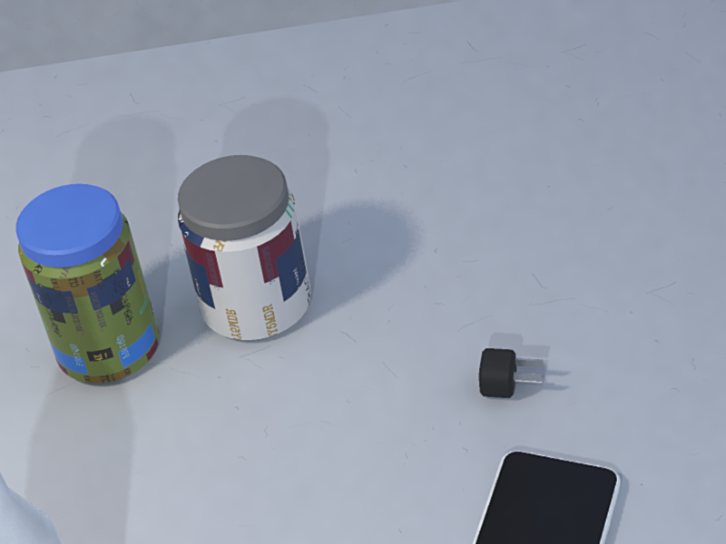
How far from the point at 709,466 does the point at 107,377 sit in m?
0.410

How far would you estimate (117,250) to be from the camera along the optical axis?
103.3cm

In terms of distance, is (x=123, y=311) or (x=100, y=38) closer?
(x=123, y=311)

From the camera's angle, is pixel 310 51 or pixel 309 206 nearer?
pixel 309 206

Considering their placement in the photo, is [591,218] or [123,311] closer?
[123,311]

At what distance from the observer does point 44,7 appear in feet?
10.169

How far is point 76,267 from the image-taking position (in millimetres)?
1021

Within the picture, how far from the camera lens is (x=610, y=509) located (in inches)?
38.17

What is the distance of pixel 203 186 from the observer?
106.7 cm

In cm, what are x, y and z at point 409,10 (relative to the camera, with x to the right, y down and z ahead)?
(4.1, -23.0, 138.4)

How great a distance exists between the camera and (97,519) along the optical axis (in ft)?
3.330

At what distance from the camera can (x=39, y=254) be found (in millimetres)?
1015

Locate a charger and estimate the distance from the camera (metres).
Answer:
(505,373), 1.034 metres

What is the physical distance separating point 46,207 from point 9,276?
0.165 metres

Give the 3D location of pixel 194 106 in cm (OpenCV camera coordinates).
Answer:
(-14.1, -13.9, 131.7)

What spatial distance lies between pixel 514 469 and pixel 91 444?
287 millimetres

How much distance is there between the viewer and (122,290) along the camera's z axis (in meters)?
1.049

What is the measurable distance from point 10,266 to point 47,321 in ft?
0.489
